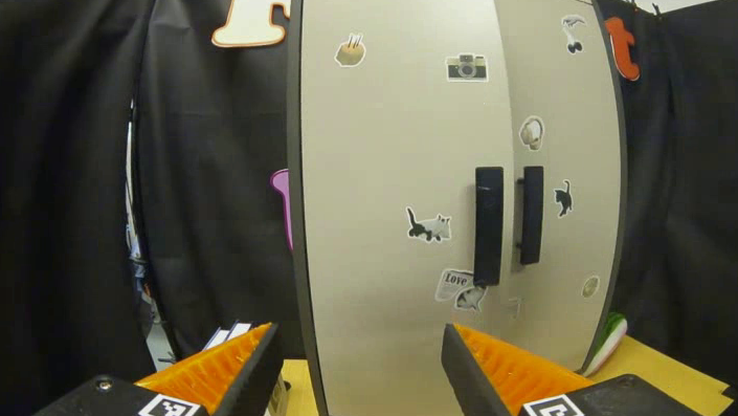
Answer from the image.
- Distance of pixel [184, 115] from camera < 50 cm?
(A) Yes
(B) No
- (B)
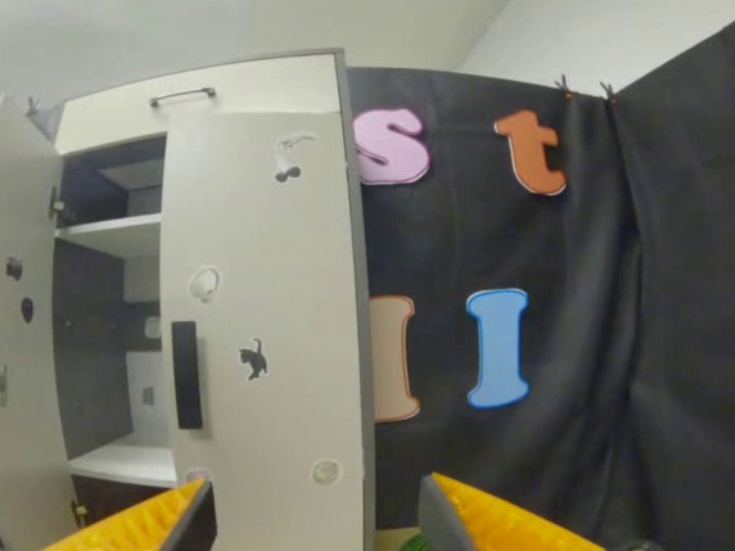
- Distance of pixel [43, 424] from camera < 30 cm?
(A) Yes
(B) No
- (B)
